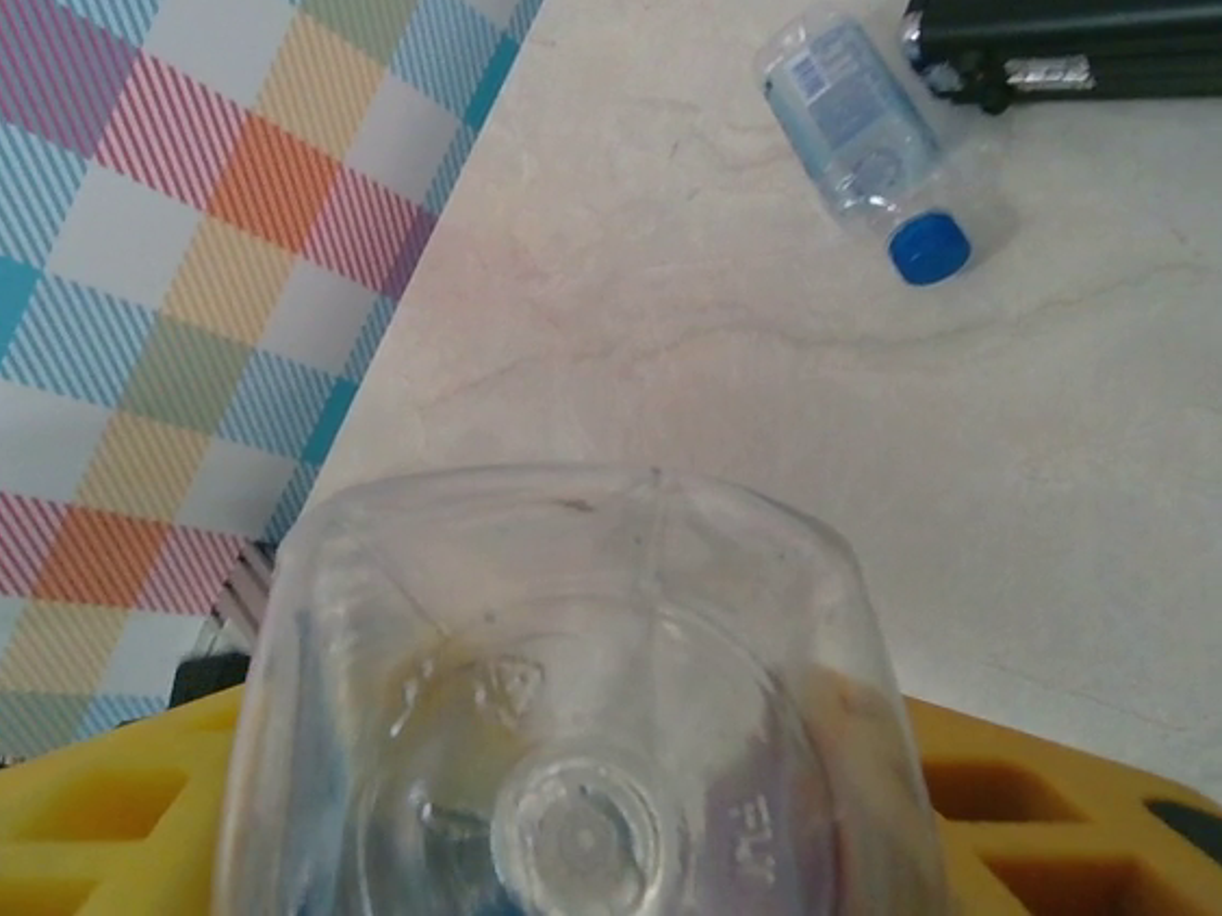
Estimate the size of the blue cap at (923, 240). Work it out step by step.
Actual size: about 3.3 cm
Endpoints: (909, 219), (948, 277)
Size in the image = sqrt((948 - 909)^2 + (277 - 219)^2) = 70 px
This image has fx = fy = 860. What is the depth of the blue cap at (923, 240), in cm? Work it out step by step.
Depth = focal length * actual size / size in the image = 860 * 3.3 / 70 = 40.5 cm
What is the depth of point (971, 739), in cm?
7.2
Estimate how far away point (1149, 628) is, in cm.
31.9
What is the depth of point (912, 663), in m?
0.372
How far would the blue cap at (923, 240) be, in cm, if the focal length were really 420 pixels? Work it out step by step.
Depth = focal length * actual size / size in the image = 420 * 3.3 / 70 = 19.8 cm
